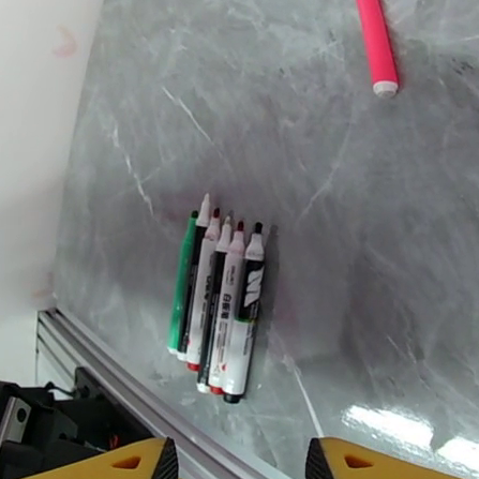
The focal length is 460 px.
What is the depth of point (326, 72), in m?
0.292
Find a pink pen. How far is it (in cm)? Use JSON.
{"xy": [380, 56], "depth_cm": 24.5}
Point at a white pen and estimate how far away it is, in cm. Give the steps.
Pixel: (231, 280)
Endpoints: (213, 392), (240, 220)
Span in pixels = √((240 - 213)² + (392 - 220)²) = 174 px
Real span ≈ 13.2 cm
Depth = focal length · real span / span in pixels = 460 · 13.2 / 174 = 34.9 cm
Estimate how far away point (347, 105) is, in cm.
27.7
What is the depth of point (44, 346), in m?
0.689
